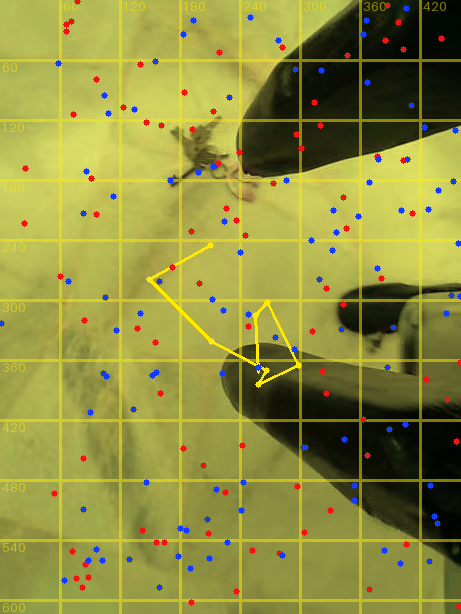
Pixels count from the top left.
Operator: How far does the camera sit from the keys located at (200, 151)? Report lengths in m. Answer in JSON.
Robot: {"answer_m": 0.692}
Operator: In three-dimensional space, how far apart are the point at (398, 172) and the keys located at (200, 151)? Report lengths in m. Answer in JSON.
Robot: {"answer_m": 0.303}
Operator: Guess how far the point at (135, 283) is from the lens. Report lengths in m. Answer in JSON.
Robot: {"answer_m": 0.708}
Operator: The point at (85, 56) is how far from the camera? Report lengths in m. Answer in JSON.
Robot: {"answer_m": 0.720}
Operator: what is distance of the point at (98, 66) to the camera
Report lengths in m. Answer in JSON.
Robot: {"answer_m": 0.716}
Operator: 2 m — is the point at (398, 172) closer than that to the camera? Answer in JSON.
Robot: {"answer": true}
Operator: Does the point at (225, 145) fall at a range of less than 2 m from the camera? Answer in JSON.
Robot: {"answer": true}
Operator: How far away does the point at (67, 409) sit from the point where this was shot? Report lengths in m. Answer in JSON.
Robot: {"answer_m": 0.725}
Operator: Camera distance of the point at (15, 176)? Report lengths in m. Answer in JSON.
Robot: {"answer_m": 0.732}
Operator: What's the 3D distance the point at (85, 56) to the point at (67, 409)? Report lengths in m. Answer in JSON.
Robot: {"answer_m": 0.584}
